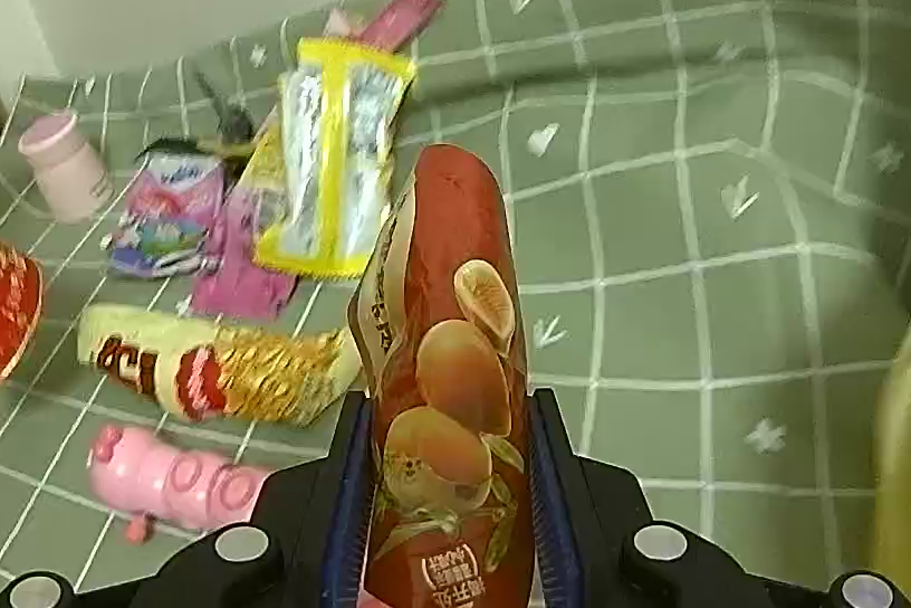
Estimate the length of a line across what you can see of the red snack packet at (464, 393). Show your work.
Real span ≈ 2.4 cm
Edge pixels: (372, 399), (524, 390)
Apparent span = sqrt((524 - 372)^2 + (399 - 390)^2) = 152 px
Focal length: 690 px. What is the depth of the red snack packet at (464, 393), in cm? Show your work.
Depth = focal length * real span / apparent span = 690 * 2.4 / 152 = 10.9 cm
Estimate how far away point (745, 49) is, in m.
0.297
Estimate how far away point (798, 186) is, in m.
0.268
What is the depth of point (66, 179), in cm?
42.5
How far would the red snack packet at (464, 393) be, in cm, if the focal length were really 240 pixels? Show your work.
Depth = focal length * real span / apparent span = 240 * 2.4 / 152 = 3.8 cm
